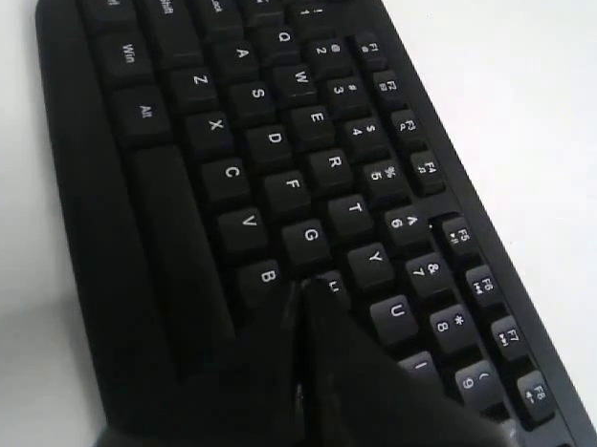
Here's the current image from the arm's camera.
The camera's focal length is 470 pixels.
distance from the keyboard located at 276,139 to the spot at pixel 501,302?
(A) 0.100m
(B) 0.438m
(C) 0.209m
A
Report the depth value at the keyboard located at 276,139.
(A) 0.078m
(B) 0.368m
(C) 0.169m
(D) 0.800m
C
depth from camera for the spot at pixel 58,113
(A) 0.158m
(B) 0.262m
A
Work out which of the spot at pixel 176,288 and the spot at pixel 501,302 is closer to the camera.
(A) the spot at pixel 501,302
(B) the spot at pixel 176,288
B
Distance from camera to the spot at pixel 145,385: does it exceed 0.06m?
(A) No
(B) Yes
B
